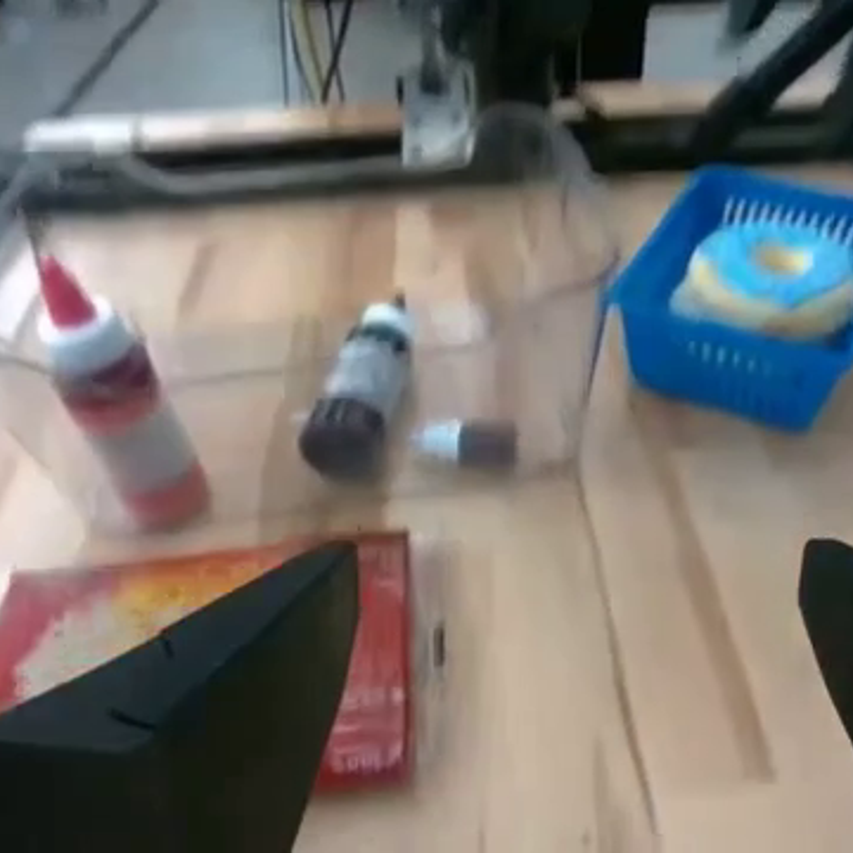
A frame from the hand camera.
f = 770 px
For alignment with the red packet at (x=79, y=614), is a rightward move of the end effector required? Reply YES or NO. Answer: NO.
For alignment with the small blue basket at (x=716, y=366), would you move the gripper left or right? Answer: To reach the small blue basket at (x=716, y=366), the hand has to go right.
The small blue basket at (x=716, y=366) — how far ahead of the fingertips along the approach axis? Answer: In the pointing direction, the distance still to close between the jaws and the small blue basket at (x=716, y=366) is 0.250 m.
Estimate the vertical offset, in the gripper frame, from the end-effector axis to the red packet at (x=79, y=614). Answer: For the arm to point straight at the red packet at (x=79, y=614), its up/down shift in the gripper's frame is 0.103 m down.
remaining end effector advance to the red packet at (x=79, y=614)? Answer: In the pointing direction, the distance still to close between the jaws and the red packet at (x=79, y=614) is 0.144 m.
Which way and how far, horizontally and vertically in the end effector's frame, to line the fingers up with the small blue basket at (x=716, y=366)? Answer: In the end effector's frame, pointing the fingers straight at the small blue basket at (x=716, y=366) calls for a shift of 0.082 m to the right and 0.037 m down.
